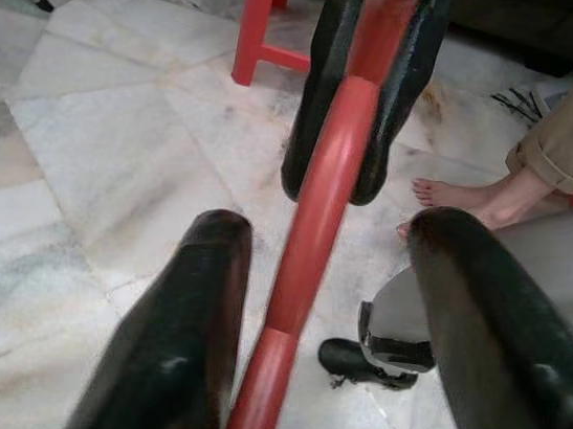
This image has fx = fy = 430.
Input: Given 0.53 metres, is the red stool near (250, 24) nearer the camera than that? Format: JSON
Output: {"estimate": false}
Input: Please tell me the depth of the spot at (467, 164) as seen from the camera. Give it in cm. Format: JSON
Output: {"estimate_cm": 104.5}
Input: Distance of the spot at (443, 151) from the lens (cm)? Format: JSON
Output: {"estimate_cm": 105.4}
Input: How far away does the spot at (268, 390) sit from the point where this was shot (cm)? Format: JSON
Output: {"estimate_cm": 7.9}
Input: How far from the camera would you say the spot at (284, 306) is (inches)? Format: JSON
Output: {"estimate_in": 3.3}
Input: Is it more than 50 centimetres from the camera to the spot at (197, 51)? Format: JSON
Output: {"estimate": true}
